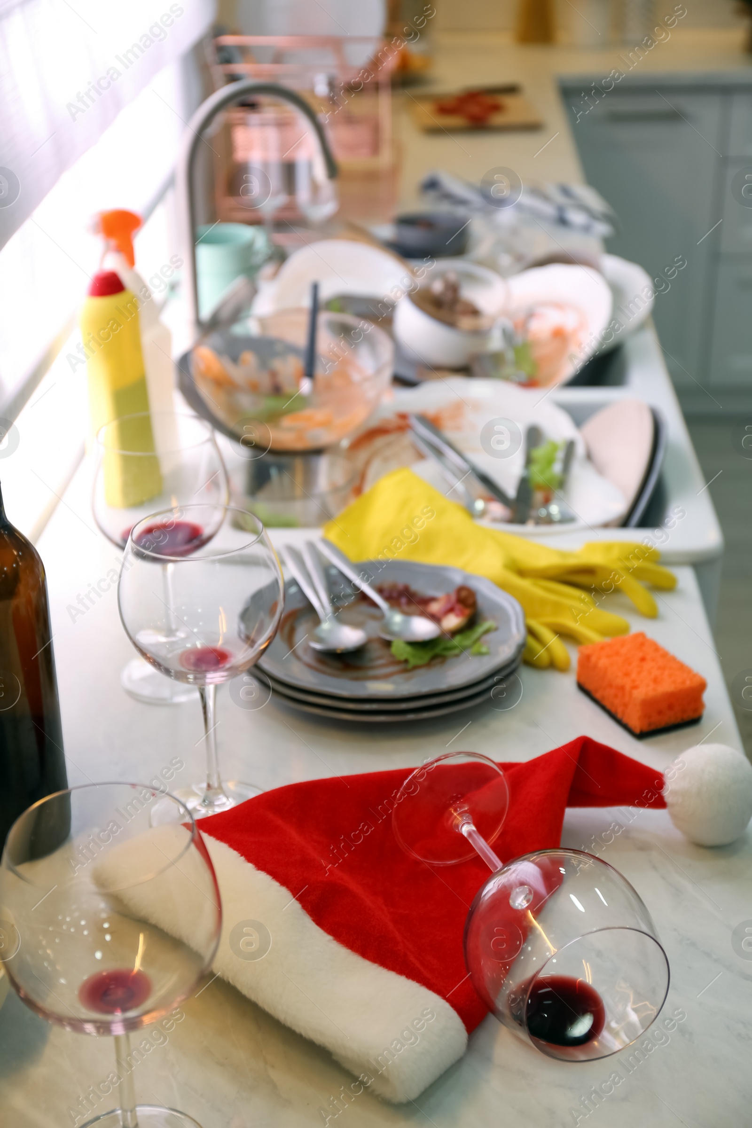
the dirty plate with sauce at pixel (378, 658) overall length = 0.19 m
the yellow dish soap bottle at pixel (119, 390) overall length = 0.20 m
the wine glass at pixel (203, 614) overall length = 0.20 m
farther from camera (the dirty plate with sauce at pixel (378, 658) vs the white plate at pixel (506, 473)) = the white plate
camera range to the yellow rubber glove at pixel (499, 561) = 1.31 m
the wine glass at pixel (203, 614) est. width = 0.10 m
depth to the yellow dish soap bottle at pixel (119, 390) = 1.40 m
